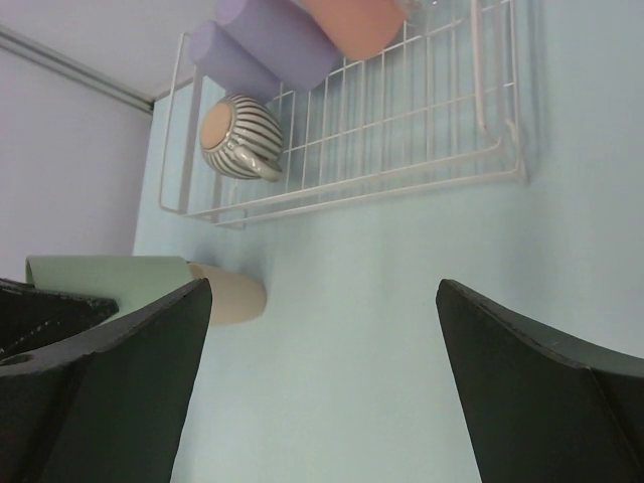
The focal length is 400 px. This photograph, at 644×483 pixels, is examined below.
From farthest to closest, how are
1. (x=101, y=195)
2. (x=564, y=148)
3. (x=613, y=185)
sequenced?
(x=101, y=195)
(x=564, y=148)
(x=613, y=185)

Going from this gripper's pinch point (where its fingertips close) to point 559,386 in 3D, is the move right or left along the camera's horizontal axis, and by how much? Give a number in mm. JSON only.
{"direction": "right", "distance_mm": 44}

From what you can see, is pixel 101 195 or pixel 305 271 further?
pixel 101 195

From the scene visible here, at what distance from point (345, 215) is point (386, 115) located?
12.7 cm

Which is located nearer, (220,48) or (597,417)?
(597,417)

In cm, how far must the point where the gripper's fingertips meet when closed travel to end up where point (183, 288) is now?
5.0

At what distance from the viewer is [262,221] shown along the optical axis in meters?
0.564

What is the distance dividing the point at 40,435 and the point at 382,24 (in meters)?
0.440

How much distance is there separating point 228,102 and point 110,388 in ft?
1.424

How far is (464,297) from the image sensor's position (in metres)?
0.123

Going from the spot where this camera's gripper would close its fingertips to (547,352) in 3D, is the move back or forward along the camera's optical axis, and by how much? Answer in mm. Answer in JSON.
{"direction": "back", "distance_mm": 70}

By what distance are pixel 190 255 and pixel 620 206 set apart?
584 mm

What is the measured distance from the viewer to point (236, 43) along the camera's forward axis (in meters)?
0.468

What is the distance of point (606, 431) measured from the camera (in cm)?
6.1

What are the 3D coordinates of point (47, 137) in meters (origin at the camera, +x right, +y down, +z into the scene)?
(-0.536, -0.204, 0.748)

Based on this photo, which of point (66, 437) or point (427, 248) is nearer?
point (66, 437)

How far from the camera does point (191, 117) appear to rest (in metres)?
0.535

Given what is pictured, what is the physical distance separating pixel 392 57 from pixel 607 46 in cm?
21.6

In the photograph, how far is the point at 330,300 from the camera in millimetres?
464

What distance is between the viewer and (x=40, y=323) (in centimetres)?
28.5

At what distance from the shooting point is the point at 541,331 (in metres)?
0.094

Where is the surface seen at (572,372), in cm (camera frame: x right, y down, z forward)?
(4.3, 2.3, 6.9)

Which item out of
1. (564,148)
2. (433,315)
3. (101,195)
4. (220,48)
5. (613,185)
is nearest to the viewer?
(613,185)

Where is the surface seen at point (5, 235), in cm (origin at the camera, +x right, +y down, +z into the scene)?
(-56.8, -1.3, 68.8)

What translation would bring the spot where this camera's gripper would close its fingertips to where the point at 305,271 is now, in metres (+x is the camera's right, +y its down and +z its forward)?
(-0.025, 0.018, 0.346)

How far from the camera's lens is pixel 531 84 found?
14.21 inches

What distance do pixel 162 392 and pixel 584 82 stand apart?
393mm
